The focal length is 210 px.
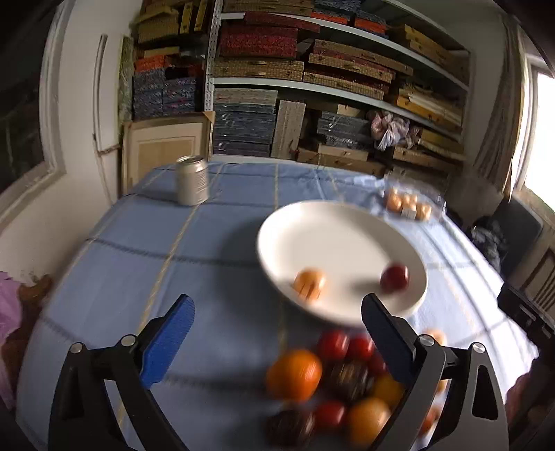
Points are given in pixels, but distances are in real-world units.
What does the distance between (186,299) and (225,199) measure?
0.350m

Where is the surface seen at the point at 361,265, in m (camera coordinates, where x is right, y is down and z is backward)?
(0.126, 0.045, -0.303)

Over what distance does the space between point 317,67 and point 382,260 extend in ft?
4.080

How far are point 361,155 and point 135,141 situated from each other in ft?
4.962

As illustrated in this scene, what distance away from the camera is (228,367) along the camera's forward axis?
175mm

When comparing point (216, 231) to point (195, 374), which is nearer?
point (195, 374)

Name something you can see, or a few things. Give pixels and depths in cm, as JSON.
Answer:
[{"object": "silver can", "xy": [191, 180], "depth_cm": 36.4}, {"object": "blue checked tablecloth", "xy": [139, 264], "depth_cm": 25.5}]

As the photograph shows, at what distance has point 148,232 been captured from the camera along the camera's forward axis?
311 millimetres

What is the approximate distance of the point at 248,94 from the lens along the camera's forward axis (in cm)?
108.9

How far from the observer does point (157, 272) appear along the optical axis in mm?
253

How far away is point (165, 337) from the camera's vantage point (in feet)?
0.248

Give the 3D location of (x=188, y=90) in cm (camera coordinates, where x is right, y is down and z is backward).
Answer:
(-58.6, -94.7, -106.3)

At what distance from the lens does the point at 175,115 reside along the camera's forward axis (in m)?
1.081

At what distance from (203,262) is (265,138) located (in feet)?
3.868

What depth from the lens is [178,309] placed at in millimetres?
92

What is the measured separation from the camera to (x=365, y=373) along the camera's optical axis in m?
0.161

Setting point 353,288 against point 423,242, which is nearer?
point 353,288

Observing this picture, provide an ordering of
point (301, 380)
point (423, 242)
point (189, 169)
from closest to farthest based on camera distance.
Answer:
point (301, 380)
point (189, 169)
point (423, 242)
